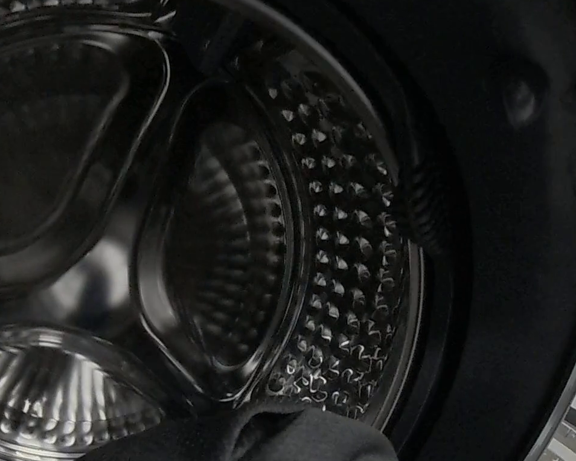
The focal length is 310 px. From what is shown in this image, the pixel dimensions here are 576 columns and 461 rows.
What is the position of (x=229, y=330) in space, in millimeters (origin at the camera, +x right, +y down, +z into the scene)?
(-70, 125, 376)

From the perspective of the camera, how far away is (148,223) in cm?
27.0

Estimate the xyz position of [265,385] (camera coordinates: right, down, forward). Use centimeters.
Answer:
(-2.1, 19.8, 37.6)

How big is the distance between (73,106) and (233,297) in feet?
0.900

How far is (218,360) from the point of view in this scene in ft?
1.195

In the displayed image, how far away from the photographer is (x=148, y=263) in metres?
0.271

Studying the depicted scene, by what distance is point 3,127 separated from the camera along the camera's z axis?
0.693 feet

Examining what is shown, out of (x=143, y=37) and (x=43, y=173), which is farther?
(x=143, y=37)

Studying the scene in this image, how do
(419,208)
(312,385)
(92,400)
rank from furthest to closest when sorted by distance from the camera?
(312,385) → (92,400) → (419,208)

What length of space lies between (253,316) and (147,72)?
1.007 ft

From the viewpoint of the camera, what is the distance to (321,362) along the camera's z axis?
343 millimetres

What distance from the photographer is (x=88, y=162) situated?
23.8cm

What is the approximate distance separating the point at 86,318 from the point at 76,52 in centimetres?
25.7

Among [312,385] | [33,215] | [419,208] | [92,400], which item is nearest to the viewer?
[419,208]

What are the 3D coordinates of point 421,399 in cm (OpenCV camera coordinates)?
(7.7, 8.5, 15.5)

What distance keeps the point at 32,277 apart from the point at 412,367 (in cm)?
29.5

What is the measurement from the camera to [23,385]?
0.219 m

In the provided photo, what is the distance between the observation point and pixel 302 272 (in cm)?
40.1

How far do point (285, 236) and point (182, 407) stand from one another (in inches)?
10.03

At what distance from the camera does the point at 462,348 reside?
137mm

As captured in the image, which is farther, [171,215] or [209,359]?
[209,359]

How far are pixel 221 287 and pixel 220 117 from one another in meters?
0.192

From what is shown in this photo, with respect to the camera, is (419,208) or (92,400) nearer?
(419,208)
